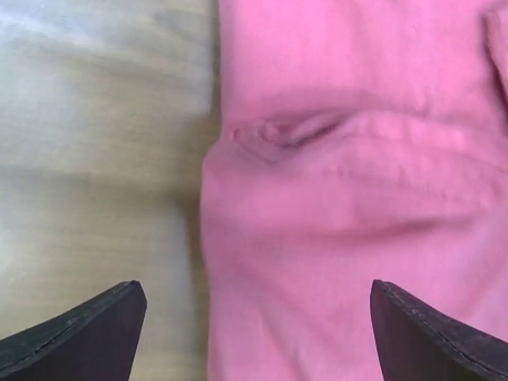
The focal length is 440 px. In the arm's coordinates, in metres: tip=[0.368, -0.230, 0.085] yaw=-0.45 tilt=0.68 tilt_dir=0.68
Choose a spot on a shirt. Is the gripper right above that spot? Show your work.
Shirt: at (383, 214)
Spot straight below the gripper: (221, 246)
Offset right in the picture ≈ 0.087 m
Offset up in the picture ≈ 0.008 m
Picture right, in the arm's axes = (cos(yaw), sin(yaw)) = (cos(-0.45), sin(-0.45)) = (0.900, -0.435)
Picture up, in the arm's axes = (-sin(yaw), cos(yaw)) = (0.435, 0.900)
Move = offset right × picture right + offset up × picture up = 0.087 × (0.900, -0.435) + 0.008 × (0.435, 0.900) = (0.082, -0.031) m
Target = tip + move = (0.368, -0.230) + (0.082, -0.031) = (0.450, -0.261) m
Length of the move = √(0.082² + (-0.031)²) = 0.088 m
Lined up (within 0.02 m)? 0.088 ≥ 0.02, so no
